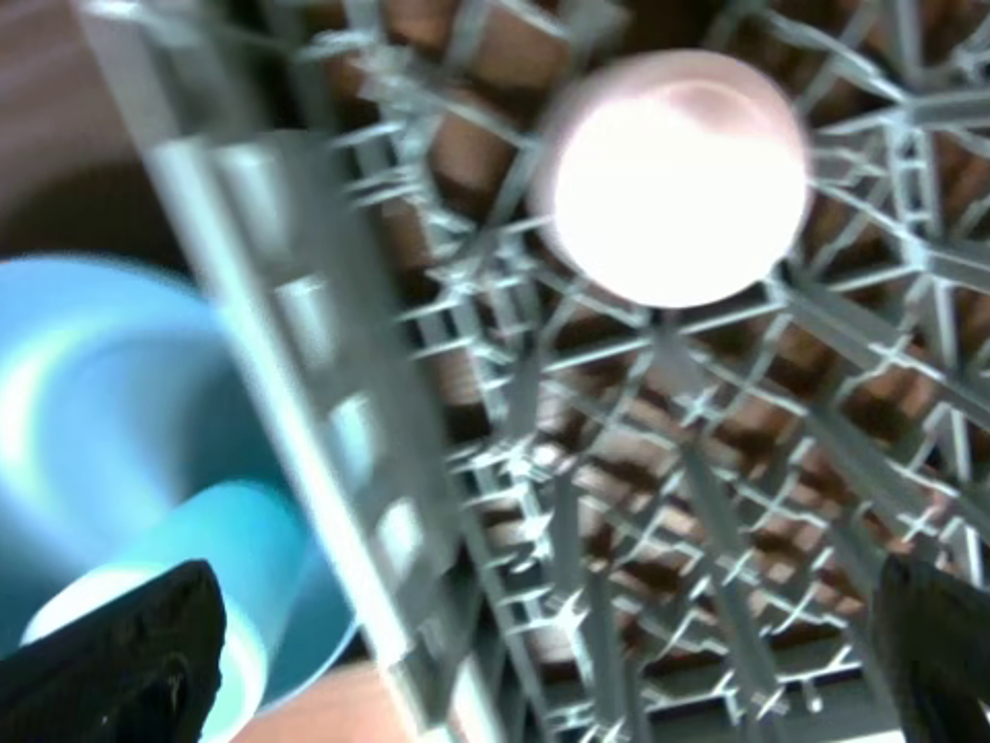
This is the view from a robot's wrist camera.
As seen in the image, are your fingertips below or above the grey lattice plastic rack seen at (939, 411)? below
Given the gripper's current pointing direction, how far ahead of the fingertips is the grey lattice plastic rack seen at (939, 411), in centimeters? about 16.1cm
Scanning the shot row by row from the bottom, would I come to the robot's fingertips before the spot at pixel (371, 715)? no
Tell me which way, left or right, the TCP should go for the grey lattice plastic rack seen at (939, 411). right
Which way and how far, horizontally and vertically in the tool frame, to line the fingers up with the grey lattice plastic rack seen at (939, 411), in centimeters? 16.0cm right; 5.3cm down
